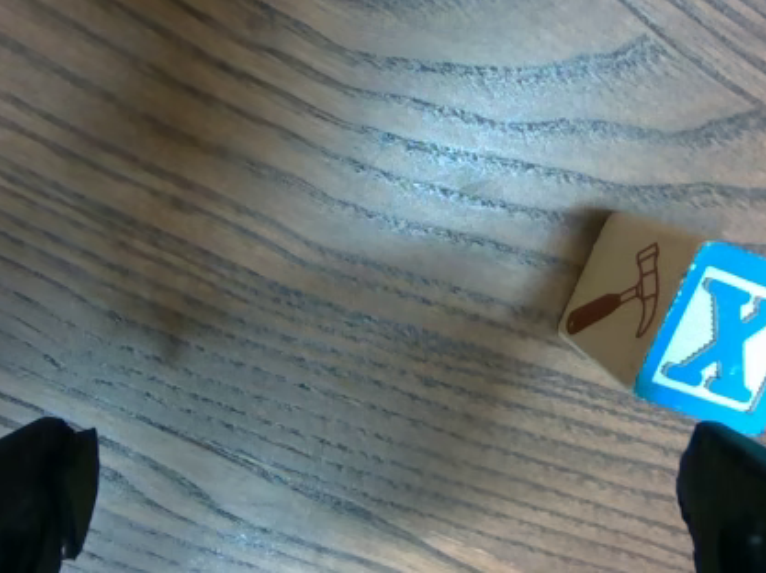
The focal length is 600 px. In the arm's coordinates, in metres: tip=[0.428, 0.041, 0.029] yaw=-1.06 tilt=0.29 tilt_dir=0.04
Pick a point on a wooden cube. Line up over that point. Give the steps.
Wooden cube: pixel (697, 318)
Where the gripper would land: (339, 365)
Error right in the picture: about 0.061 m
Error up in the picture: about 0.019 m
Picture right, in the arm's axes = (cos(yaw), sin(yaw)) = (cos(-1.06), sin(-1.06)) = (0.489, -0.872)
Picture up, in the arm's axes = (-sin(yaw), cos(yaw)) = (0.872, 0.489)
Move = error right * picture right + error up * picture up = 0.061 * (0.489, -0.872) + 0.019 * (0.872, 0.489) = (0.046, -0.044) m
Goal = tip + move = (0.428, 0.041) + (0.046, -0.044) = (0.474, -0.003) m
Length of the move = sqrt(0.046^2 + (-0.044)^2) = 0.064 m
Lined up before the move (within 0.02 m)? 0.064 >= 0.02, so no
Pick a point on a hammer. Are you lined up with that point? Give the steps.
Hammer: pixel (594, 313)
Where the gripper would land: (339, 365)
Error right in the picture: about 0.053 m
Error up in the picture: about 0.014 m
Picture right, in the arm's axes = (cos(yaw), sin(yaw)) = (cos(-1.06), sin(-1.06)) = (0.489, -0.872)
Picture up, in the arm's axes = (-sin(yaw), cos(yaw)) = (0.872, 0.489)
Move = error right * picture right + error up * picture up = 0.053 * (0.489, -0.872) + 0.014 * (0.872, 0.489) = (0.038, -0.039) m
Goal = tip + move = (0.428, 0.041) + (0.038, -0.039) = (0.466, 0.002) m
Length of the move = sqrt(0.038^2 + (-0.039)^2) = 0.054 m
Lined up (within 0.02 m)? 0.054 >= 0.02, so no
